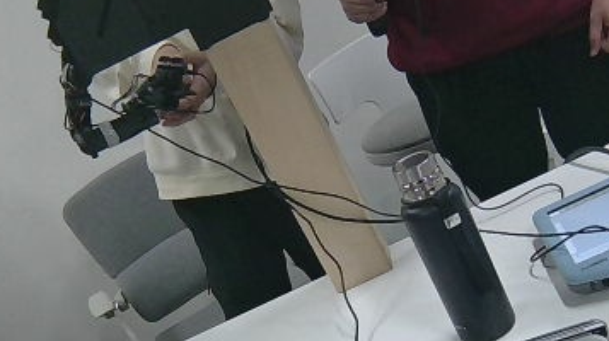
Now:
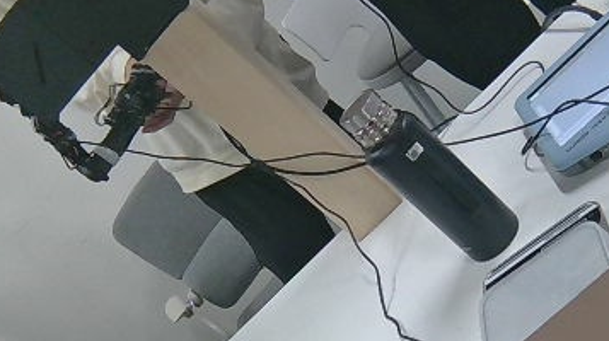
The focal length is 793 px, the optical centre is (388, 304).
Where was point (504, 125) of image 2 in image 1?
[518, 228]
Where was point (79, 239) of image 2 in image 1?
[23, 206]
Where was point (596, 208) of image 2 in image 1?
[603, 327]
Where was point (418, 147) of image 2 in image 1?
[457, 218]
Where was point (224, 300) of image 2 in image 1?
[150, 313]
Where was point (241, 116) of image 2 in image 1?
[275, 137]
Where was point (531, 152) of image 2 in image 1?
[539, 262]
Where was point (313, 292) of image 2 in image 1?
[277, 326]
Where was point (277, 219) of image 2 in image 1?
[243, 250]
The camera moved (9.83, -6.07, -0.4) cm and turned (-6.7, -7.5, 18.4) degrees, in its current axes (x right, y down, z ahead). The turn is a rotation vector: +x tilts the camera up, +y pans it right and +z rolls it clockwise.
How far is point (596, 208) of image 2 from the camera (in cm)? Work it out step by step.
In image 1: (603, 327)
Lens distortion: small
With the camera's turn undone = (603, 327) rotated by (6.7, 7.5, -18.4) degrees = (701, 144)
Disparity in x = 701 - 596 = 105 px
Pixels from centre = 701 - 388 = 313 px
Depth = (focal length × move right - pixels from centre × move ahead) / disparity = (793 × 9.83 - 313 × (-0.4)) / 105 = (7795.19 - (-125.2)) / 105 = 7920.39 / 105 = 75.4 cm
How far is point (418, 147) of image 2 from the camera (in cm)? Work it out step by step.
In image 1: (457, 218)
Lens distortion: small
With the camera's turn undone = (457, 218) rotated by (6.7, 7.5, -18.4) degrees = (517, 86)
Disparity in x = 517 - 418 = 99 px
Pixels from centre = 517 - 388 = 129 px
Depth = (focal length × move right - pixels from centre × move ahead) / disparity = (793 × 9.83 - 129 × (-0.4)) / 99 = (7795.19 - (-51.6)) / 99 = 7846.79 / 99 = 79.3 cm
